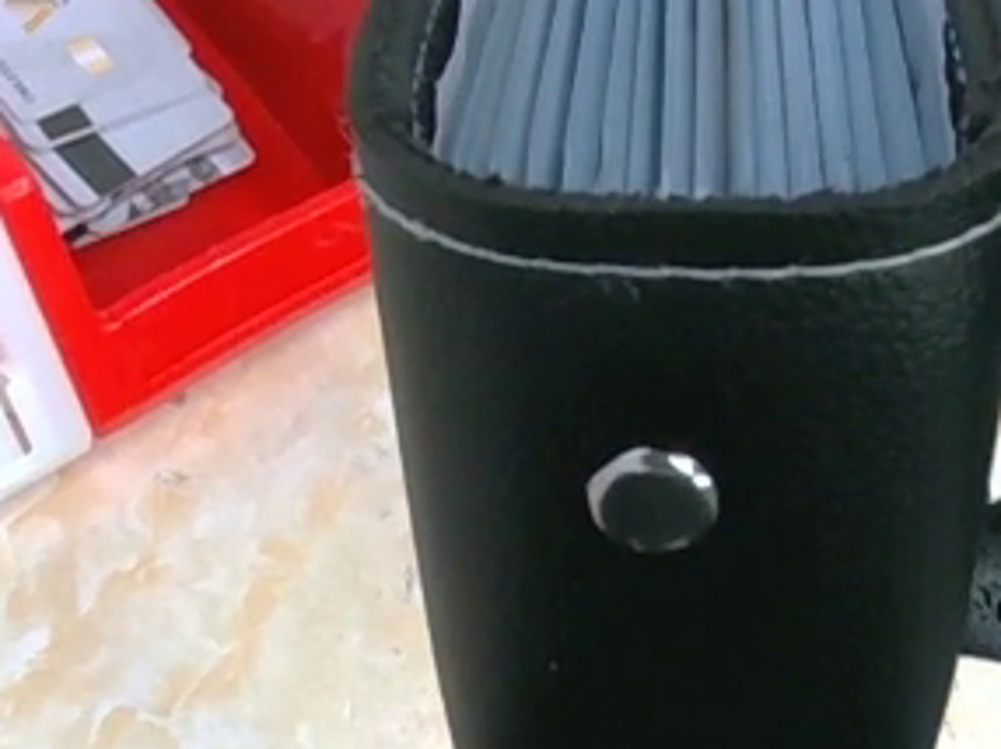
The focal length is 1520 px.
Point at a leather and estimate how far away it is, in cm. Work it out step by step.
Location: (694, 698)
Edge pixels: (419, 555), (978, 522)
Span in the image = √((978 - 419)² + (555 - 522)²) = 560 px
Physical span ≈ 3.2 cm
Depth = focal length × physical span / span in the image = 1520 × 3.2 / 560 = 8.7 cm
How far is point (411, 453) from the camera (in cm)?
8.2
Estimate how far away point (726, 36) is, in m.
0.091
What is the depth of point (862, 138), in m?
0.080
